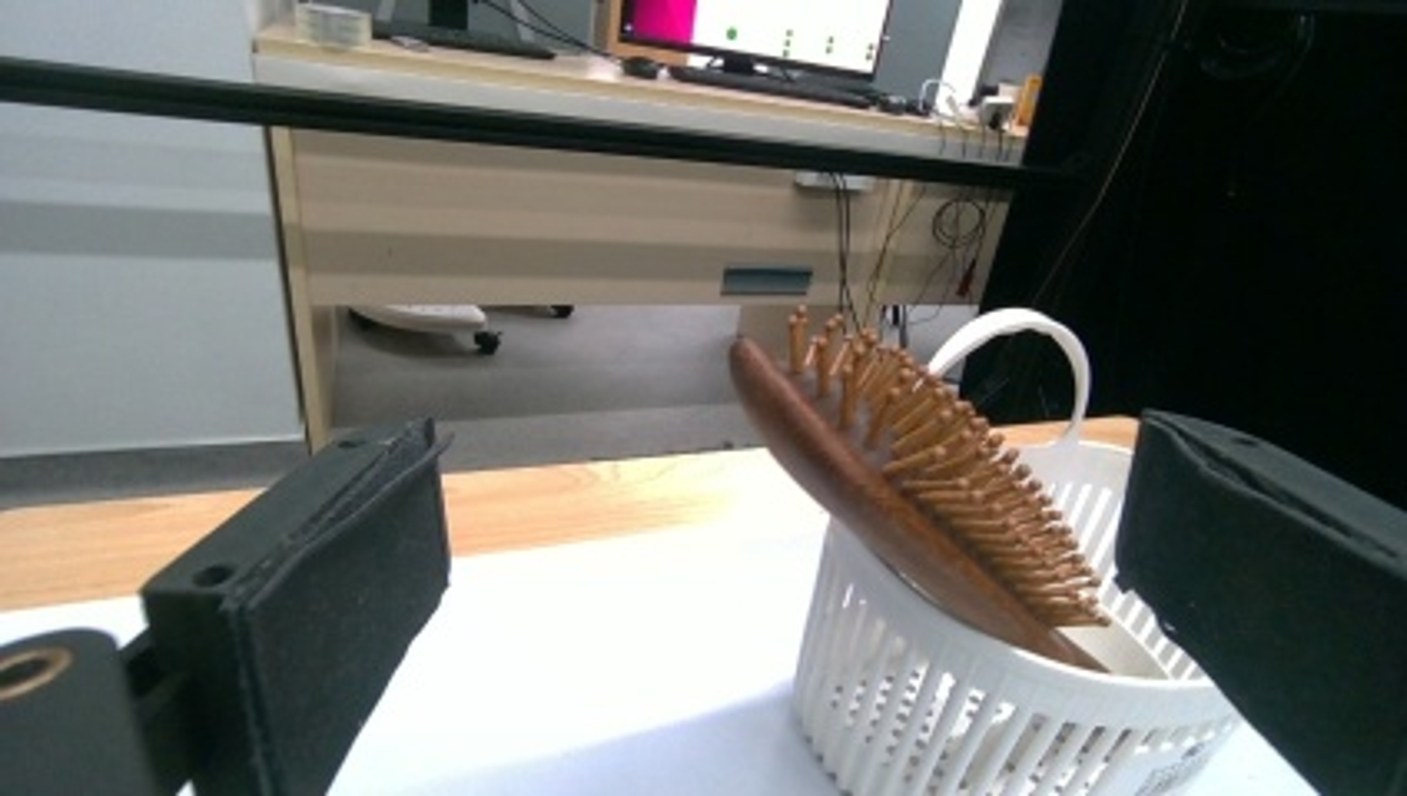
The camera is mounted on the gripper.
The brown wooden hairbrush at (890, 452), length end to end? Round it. It's about 10 cm long.
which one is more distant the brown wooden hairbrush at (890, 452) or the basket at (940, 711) The farther one is the basket.
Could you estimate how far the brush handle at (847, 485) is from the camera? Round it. Looks like 15 cm.
